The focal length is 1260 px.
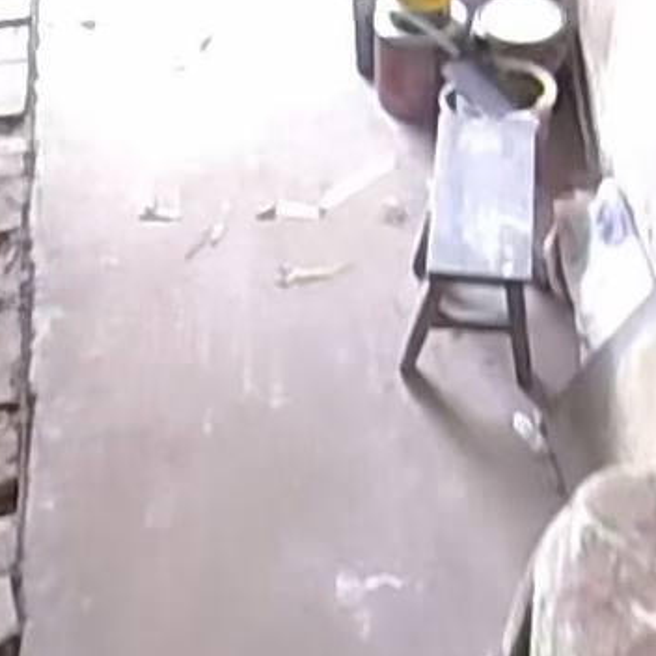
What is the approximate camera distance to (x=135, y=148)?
242.1cm

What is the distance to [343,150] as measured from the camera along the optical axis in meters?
2.383

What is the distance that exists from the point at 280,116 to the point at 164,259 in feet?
1.431

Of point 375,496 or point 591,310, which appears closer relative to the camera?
point 375,496

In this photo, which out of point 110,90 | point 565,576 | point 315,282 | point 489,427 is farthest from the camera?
point 110,90

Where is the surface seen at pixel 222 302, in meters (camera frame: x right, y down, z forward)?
(-0.176, -0.041, 2.116)

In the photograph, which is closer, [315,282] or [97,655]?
[97,655]

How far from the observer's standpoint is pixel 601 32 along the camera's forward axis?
2.234 meters

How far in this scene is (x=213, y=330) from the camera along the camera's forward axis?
6.811ft

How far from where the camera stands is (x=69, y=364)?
6.646ft

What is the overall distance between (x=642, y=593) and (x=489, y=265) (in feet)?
2.482

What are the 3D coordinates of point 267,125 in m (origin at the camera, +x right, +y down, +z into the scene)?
(-0.115, -0.382, 2.440)

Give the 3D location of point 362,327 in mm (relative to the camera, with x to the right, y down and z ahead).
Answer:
(56, 0, 2048)

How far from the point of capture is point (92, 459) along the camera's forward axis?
1.880 metres

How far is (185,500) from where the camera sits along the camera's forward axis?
1824mm

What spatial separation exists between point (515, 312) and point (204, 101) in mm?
950

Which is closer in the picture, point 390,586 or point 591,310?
point 390,586

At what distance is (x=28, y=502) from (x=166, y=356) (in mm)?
347

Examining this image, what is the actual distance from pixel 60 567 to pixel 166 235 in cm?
70.9

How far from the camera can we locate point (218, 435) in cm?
190.8

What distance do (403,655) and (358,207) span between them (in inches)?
36.00

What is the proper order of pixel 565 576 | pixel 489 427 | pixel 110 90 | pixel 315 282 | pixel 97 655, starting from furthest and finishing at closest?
pixel 110 90 → pixel 315 282 → pixel 489 427 → pixel 97 655 → pixel 565 576

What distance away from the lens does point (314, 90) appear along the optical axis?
2.511 m
